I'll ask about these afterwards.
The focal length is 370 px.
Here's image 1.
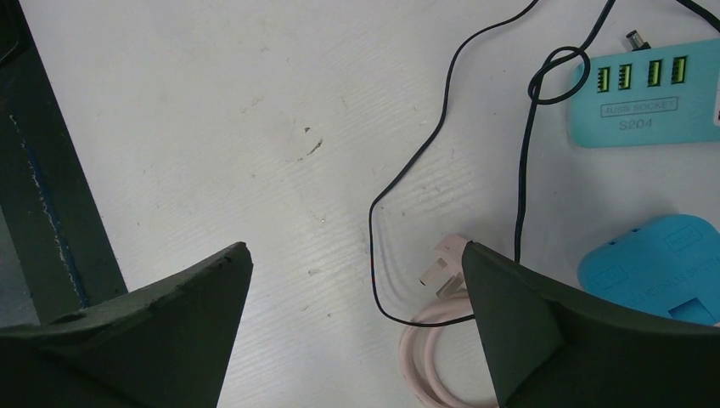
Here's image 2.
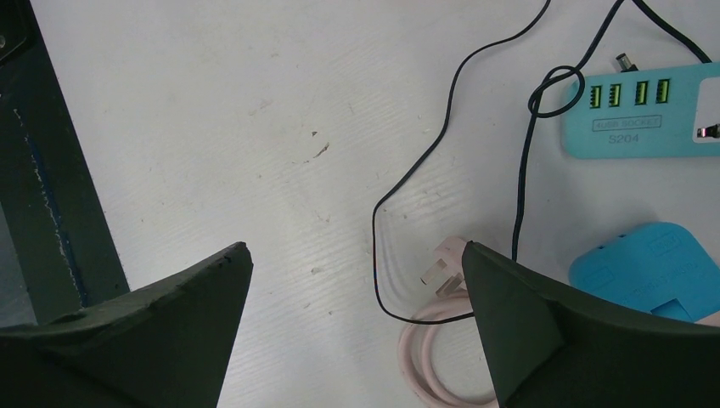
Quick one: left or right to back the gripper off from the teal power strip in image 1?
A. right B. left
B

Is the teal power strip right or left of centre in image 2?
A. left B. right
B

